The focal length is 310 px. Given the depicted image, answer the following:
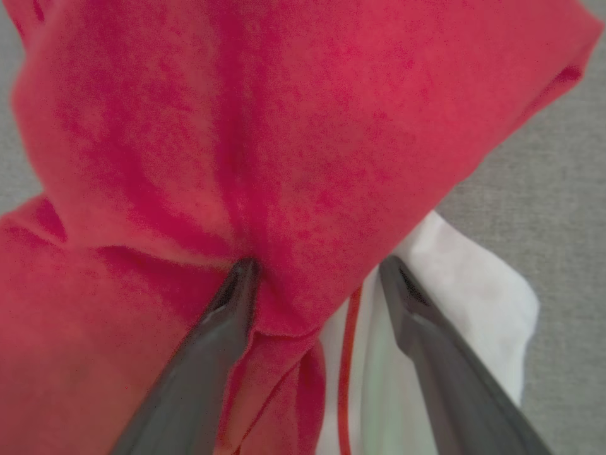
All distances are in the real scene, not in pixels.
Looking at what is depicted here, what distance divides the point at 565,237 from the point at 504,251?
0.027 metres

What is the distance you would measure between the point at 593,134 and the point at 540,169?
32mm

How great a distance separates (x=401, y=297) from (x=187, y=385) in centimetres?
5.5

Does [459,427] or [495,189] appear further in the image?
[495,189]

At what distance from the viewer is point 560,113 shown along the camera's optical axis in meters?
0.127

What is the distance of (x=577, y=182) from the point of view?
0.121 metres

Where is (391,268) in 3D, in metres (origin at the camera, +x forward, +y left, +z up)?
(0.094, -0.027, -0.012)

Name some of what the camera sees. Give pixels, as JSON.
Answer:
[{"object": "garment", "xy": [297, 127]}]

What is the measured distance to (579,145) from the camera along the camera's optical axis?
124 mm

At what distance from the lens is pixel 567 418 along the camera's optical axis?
0.110 m

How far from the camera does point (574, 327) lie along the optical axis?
11.3 centimetres

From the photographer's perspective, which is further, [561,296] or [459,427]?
[561,296]

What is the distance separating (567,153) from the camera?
0.124 meters

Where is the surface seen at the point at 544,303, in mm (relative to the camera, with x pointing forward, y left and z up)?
(115, -94, -30)

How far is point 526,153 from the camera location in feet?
0.410

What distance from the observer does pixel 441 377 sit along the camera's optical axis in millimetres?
65
